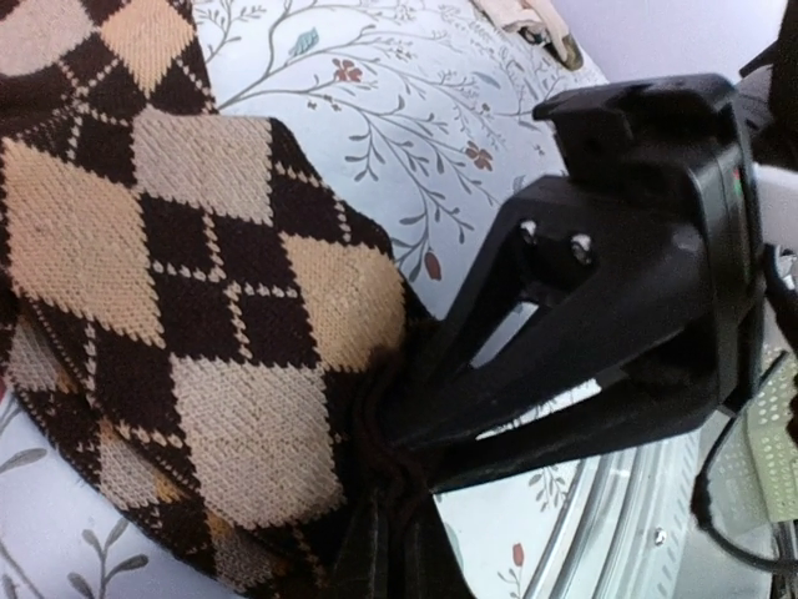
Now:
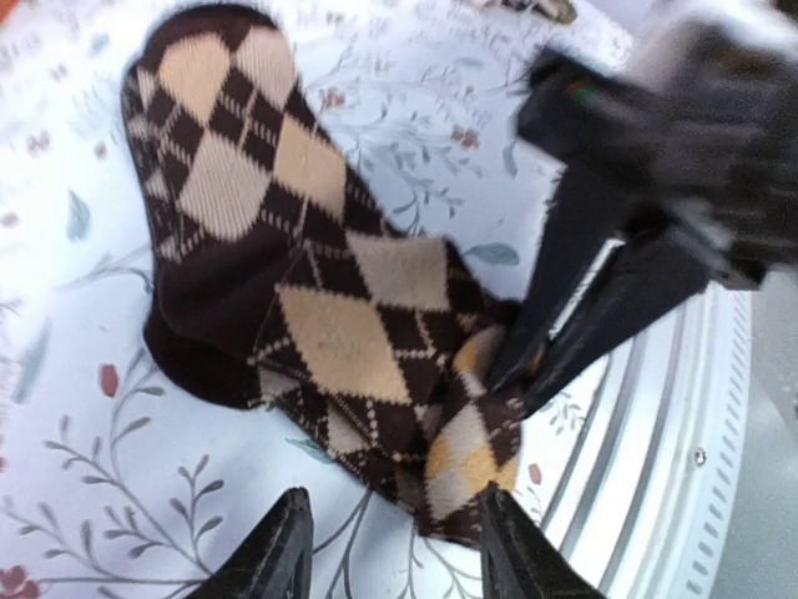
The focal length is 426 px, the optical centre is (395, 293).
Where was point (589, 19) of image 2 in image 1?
[588, 71]
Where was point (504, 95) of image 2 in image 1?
[516, 123]
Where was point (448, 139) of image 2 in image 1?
[462, 153]
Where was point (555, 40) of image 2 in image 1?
[562, 83]
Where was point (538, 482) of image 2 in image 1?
[520, 563]
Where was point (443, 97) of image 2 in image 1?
[460, 108]
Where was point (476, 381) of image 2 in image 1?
moved
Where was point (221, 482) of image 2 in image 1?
[145, 556]
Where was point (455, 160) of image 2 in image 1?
[468, 179]
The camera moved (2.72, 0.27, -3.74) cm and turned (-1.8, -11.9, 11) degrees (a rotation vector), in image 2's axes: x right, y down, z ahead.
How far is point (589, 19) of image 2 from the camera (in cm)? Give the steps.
Match in image 1: (588, 71)
Lens distortion: too large to triangulate
Depth by eye: about 42.5 cm
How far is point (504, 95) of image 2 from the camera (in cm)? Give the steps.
Match in image 1: (516, 123)
Lens distortion: too large to triangulate
Depth by eye: about 25.3 cm
